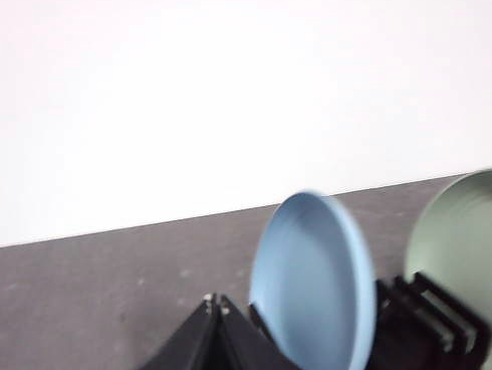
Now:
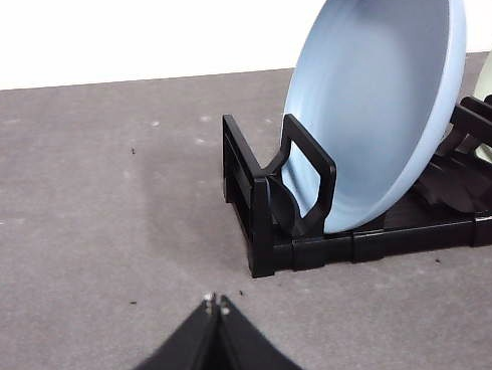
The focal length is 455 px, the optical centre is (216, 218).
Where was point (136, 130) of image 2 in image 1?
[123, 291]
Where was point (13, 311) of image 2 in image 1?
out of view
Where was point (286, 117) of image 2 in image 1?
[250, 304]
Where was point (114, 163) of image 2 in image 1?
[105, 334]
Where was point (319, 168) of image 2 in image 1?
hidden
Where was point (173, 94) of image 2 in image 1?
[155, 244]
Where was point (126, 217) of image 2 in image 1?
out of view
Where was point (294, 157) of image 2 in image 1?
hidden
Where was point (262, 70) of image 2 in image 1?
[233, 212]
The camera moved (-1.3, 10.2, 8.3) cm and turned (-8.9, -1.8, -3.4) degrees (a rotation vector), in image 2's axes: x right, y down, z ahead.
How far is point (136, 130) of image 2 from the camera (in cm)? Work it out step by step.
In image 1: (123, 291)
Lens distortion: small
Corrected for the turn = (123, 291) rotated by (8.9, 1.8, 3.4) degrees = (137, 214)
Parallax in y = 214 - 130 = 84 px
Pixels from centre = 214 - 218 = -4 px
Depth = (focal length * move down - pixels from centre * move ahead) / parallax = (455 * 10.2 - (-4) * 8.3) / 84 = (4641 - (-33.2)) / 84 = 4674.2 / 84 = 55.6 cm
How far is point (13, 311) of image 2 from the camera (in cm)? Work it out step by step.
In image 1: out of view, so can't triangulate
Depth ≈ 29.8 cm
